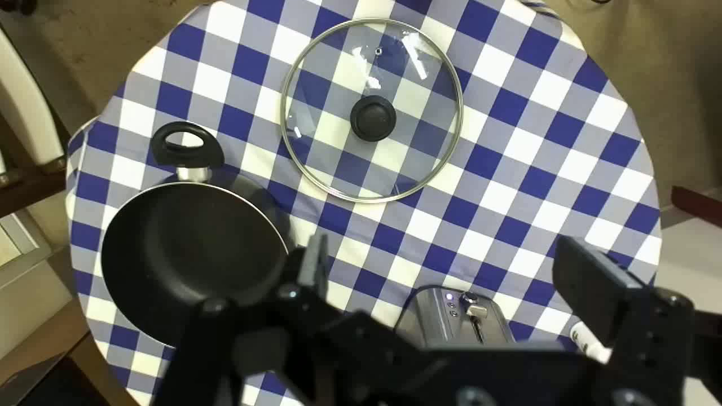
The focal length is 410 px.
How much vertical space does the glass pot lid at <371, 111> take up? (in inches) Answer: 1.1 in
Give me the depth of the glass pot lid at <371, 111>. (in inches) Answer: 21.4 in
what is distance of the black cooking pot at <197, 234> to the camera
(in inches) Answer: 24.8 in
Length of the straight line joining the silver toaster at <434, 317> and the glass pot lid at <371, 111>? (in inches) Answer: 11.9 in
